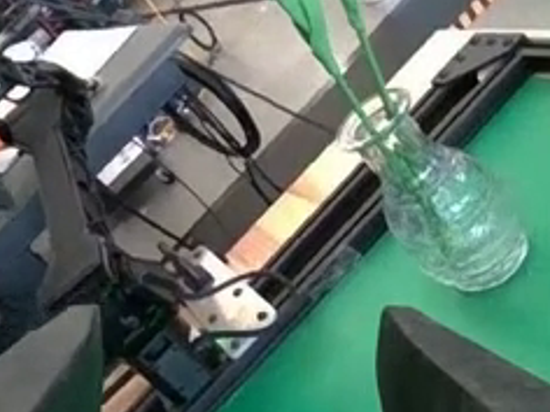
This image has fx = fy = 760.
Which is the far one, the spot at pixel (248, 294) or the spot at pixel (124, 264)?
1: the spot at pixel (124, 264) 2: the spot at pixel (248, 294)
2

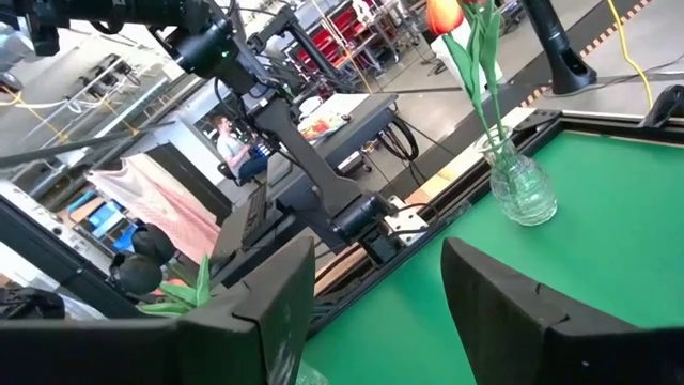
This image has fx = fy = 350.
Which is the far one, the spot at pixel (435, 217) or the spot at pixel (14, 132)?
1: the spot at pixel (435, 217) 2: the spot at pixel (14, 132)
2

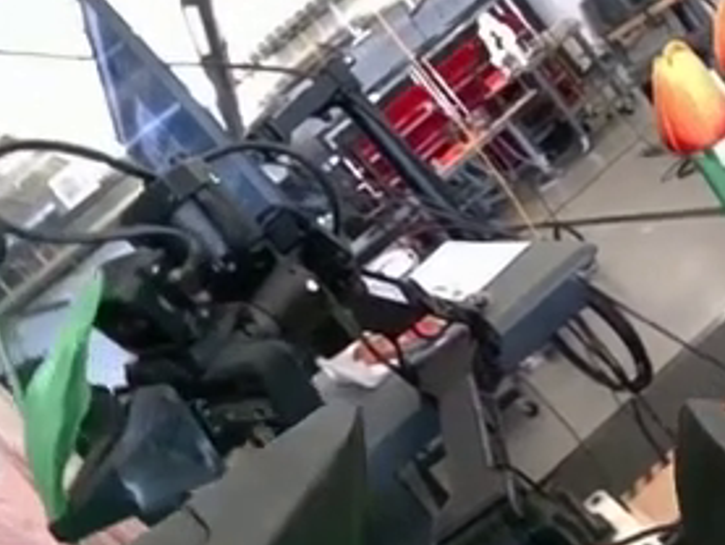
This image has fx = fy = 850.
Which is the far one, the spot at pixel (464, 6) or the spot at pixel (495, 242)?
1: the spot at pixel (495, 242) 2: the spot at pixel (464, 6)
2

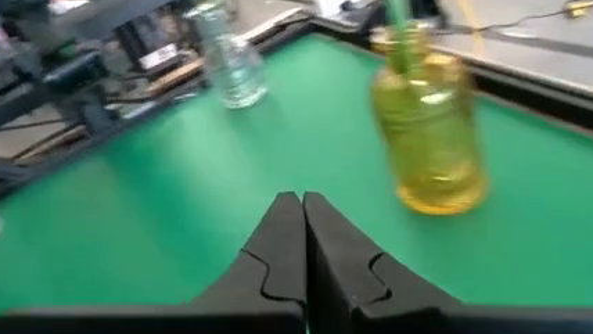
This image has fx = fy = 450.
Which is the far one, the spot at pixel (449, 136) or the spot at pixel (565, 60)?
1: the spot at pixel (565, 60) 2: the spot at pixel (449, 136)
1

